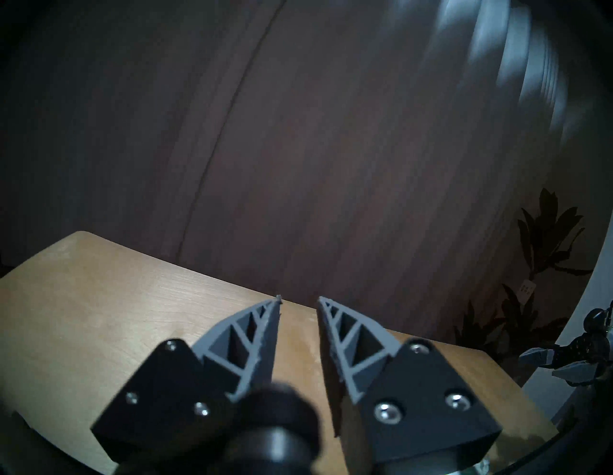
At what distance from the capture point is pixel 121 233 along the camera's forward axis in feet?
2.901

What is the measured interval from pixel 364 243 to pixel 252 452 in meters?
1.105

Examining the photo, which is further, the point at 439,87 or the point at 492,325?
the point at 492,325

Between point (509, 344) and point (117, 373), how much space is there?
1.580m

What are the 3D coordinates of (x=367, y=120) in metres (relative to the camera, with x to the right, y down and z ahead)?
(0.270, -0.484, 0.934)

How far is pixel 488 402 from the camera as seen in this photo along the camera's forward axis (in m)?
0.421

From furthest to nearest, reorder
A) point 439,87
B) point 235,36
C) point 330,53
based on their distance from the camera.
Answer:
point 439,87 → point 330,53 → point 235,36

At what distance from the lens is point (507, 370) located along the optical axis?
106.0 cm

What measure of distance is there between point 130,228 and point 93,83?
606 millimetres

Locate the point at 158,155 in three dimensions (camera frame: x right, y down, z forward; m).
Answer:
(-0.554, -0.310, 0.833)

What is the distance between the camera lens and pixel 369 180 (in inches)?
39.94

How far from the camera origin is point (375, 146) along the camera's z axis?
0.972 meters

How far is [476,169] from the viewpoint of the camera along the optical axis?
1072mm

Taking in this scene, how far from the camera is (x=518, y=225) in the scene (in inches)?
43.00

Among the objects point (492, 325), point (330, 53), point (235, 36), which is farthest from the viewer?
point (492, 325)

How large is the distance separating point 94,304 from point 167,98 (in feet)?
2.700

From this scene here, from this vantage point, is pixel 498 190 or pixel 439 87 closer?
pixel 439 87

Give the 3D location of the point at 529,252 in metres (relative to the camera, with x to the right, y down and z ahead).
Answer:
(1.190, 0.084, 1.032)

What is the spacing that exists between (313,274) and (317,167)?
499 millimetres

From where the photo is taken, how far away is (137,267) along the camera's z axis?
37.4 centimetres

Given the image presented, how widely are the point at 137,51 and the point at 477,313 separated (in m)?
2.105

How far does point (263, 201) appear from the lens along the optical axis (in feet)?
3.184

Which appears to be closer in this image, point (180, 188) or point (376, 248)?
point (180, 188)
